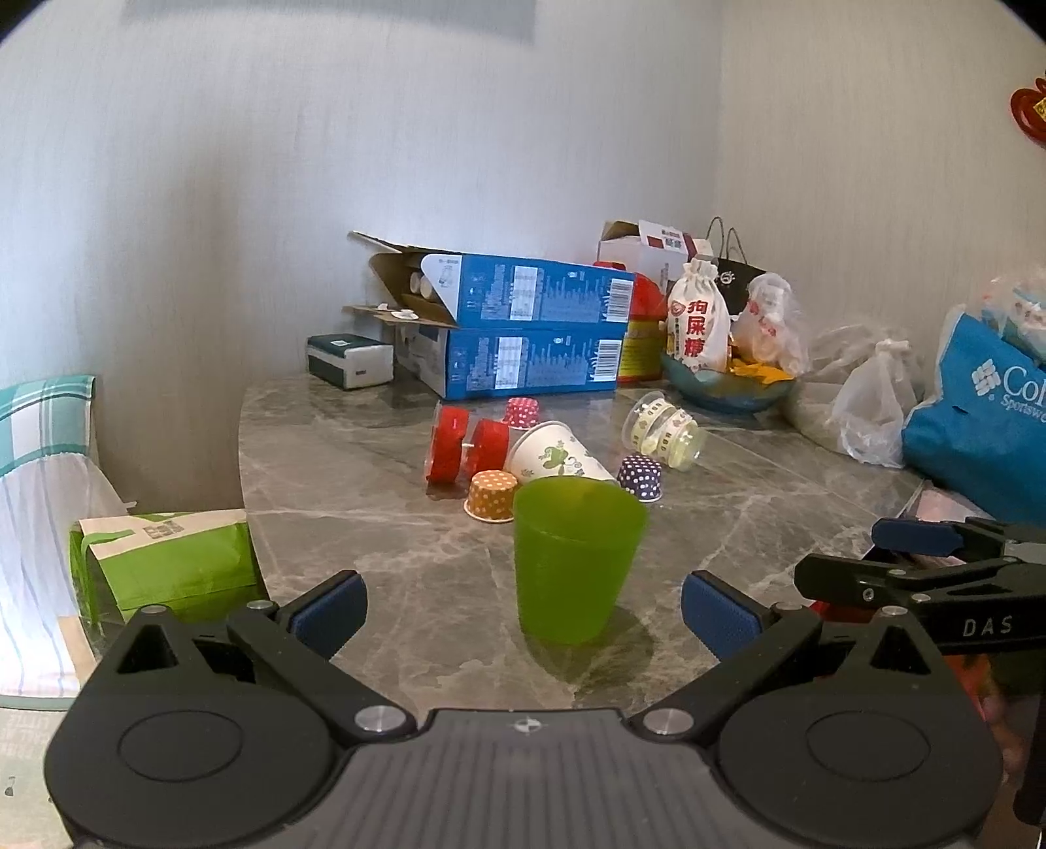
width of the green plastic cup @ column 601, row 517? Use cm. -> Looks like 6.2cm.
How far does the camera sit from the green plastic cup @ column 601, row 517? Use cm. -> Its depth is about 27.5cm.
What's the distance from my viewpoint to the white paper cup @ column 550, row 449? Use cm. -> The white paper cup @ column 550, row 449 sits about 38.9cm away.
